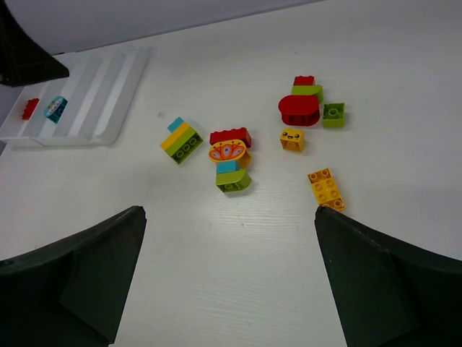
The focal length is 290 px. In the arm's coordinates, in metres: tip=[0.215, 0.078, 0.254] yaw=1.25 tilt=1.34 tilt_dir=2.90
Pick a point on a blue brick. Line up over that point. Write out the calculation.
Blue brick: at (227, 166)
Going straight down, the gripper lands at: (298, 273)
Gap right in the image ≈ -0.087 m
Gap up in the image ≈ 0.157 m
Image right, in the arm's axes = (cos(yaw), sin(yaw)) = (cos(1.25), sin(1.25)) = (0.315, 0.949)
Image up, in the arm's axes = (-sin(yaw), cos(yaw)) = (-0.949, 0.315)
Move = gap right × image right + gap up × image up = -0.087 × (0.315, 0.949) + 0.157 × (-0.949, 0.315) = (-0.176, -0.033) m
New position = tip + move = (0.215, 0.078) + (-0.176, -0.033) = (0.039, 0.045) m
Length of the move = √((-0.176)² + (-0.033)²) = 0.179 m
Lined up to begin with (within 0.02 m)? 0.179 ≥ 0.02, so no
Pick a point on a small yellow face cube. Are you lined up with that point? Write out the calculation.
Small yellow face cube: at (292, 137)
Going straight down, the gripper lands at: (298, 273)
Gap right in the image ≈ 0.016 m (measured in the arm's xy plane; from this camera angle, the point appears left of the landing spot)
Gap up in the image ≈ 0.187 m
Image right, in the arm's axes = (cos(yaw), sin(yaw)) = (cos(1.25), sin(1.25)) = (0.315, 0.949)
Image up, in the arm's axes = (-sin(yaw), cos(yaw)) = (-0.949, 0.315)
Move = gap right × image right + gap up × image up = 0.016 × (0.315, 0.949) + 0.187 × (-0.949, 0.315) = (-0.172, 0.074) m
New position = tip + move = (0.215, 0.078) + (-0.172, 0.074) = (0.043, 0.152) m
Length of the move = √((-0.172)² + 0.074²) = 0.187 m
Lined up (within 0.02 m)? 0.187 ≥ 0.02, so no
